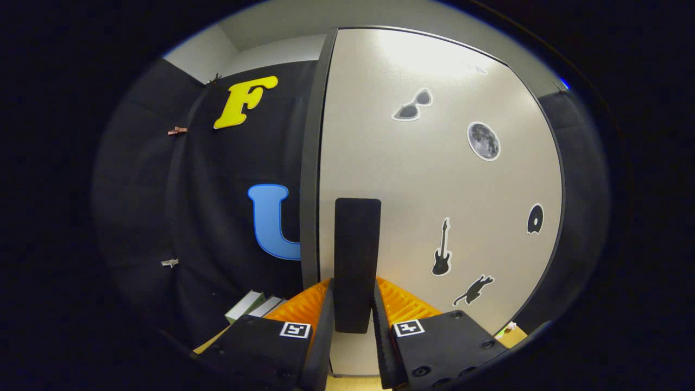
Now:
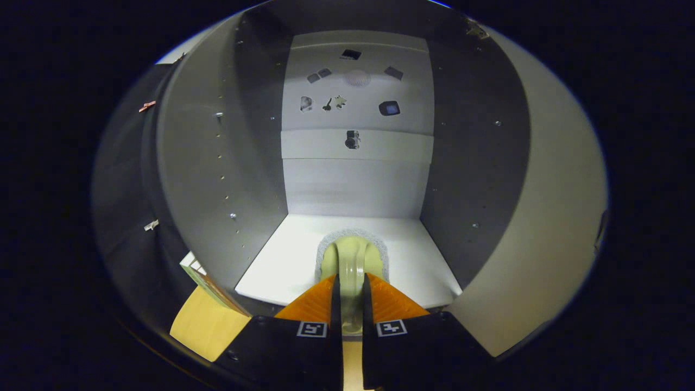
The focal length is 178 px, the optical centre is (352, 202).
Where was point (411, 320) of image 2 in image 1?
on the gripper
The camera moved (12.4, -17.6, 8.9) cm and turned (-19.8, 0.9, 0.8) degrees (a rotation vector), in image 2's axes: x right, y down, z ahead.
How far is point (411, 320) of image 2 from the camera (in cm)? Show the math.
Match in image 1: it moves with the camera, so can't triangulate
Depth ~ 6.3 cm
